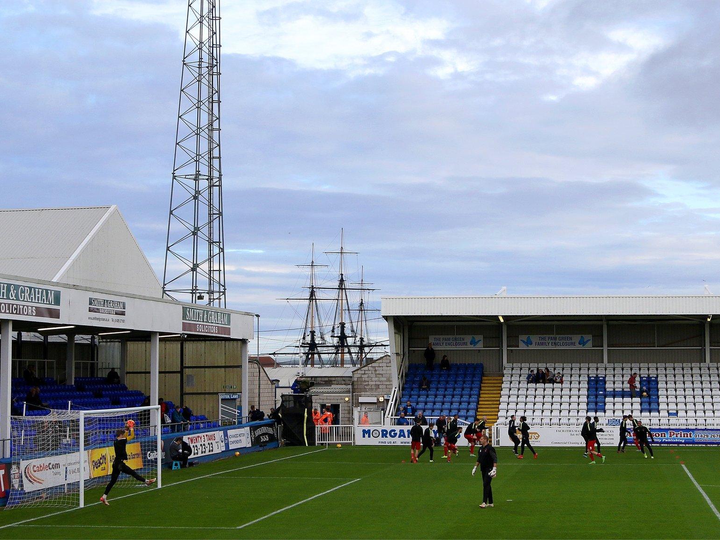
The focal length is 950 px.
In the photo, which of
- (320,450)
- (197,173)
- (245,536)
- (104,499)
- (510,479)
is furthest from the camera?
(197,173)

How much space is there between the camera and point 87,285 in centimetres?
3898

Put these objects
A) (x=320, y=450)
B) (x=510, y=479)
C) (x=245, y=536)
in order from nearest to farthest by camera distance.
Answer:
(x=245, y=536) → (x=510, y=479) → (x=320, y=450)

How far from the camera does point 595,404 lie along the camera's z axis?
47463mm

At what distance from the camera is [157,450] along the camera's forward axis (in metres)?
27.6

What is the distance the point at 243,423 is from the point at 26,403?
12142mm

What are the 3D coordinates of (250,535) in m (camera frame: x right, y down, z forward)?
(-2.02, 4.90, 17.66)

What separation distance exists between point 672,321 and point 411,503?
1317 inches

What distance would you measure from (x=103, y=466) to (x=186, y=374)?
68.2 ft

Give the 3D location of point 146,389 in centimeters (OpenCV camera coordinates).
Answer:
(-1057, 593, 4741)

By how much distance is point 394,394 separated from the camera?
1934 inches

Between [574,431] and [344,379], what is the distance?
50.7 ft

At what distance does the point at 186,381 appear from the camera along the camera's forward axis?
1865 inches

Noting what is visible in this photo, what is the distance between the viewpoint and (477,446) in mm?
41301

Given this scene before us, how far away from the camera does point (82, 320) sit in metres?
30.0

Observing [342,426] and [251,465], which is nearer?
[251,465]

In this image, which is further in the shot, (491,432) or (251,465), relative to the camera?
(491,432)

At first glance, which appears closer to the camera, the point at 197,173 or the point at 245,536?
the point at 245,536

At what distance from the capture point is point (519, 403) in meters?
48.0

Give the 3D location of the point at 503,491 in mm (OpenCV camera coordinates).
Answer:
(3653, 5650, 24204)

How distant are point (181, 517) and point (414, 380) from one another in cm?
3259

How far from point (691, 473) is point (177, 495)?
15.4 m

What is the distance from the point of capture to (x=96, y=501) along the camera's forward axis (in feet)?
76.7
